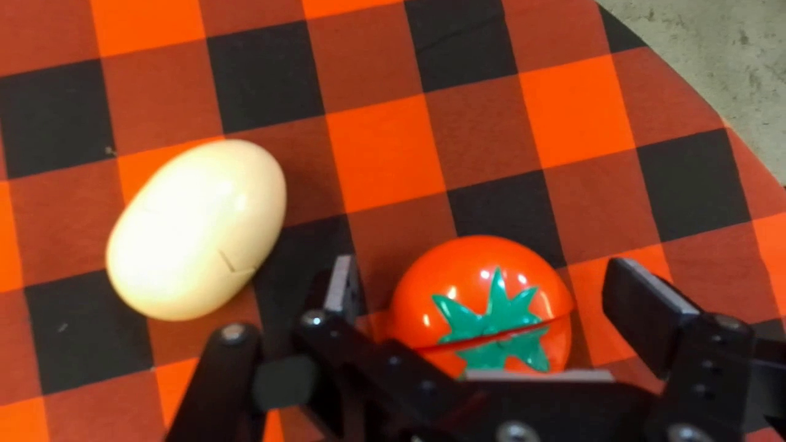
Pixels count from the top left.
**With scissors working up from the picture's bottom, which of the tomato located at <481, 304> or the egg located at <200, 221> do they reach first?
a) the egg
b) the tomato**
b

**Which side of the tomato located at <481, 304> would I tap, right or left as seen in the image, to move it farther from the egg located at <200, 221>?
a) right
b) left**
b

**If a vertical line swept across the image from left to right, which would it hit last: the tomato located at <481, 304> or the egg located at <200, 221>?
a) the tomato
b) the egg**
a

